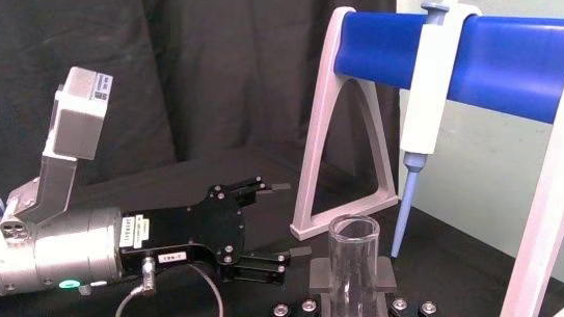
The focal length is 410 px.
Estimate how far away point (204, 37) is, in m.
0.73
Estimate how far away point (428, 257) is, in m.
0.49
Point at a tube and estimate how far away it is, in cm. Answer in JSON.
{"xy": [353, 233], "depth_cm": 14.7}
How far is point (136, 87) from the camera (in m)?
0.69
